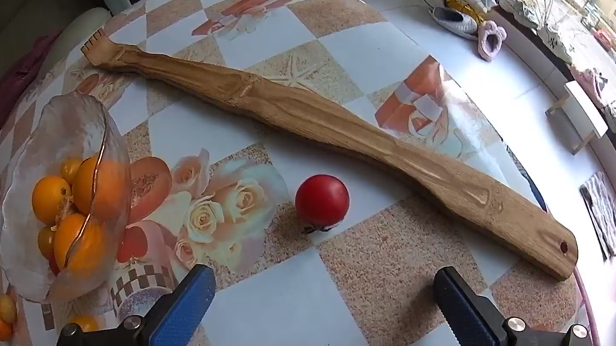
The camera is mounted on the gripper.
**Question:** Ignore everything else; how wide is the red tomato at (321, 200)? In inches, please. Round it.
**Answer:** 1 in

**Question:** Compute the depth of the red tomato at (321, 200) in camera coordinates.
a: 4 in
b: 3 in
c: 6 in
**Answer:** a

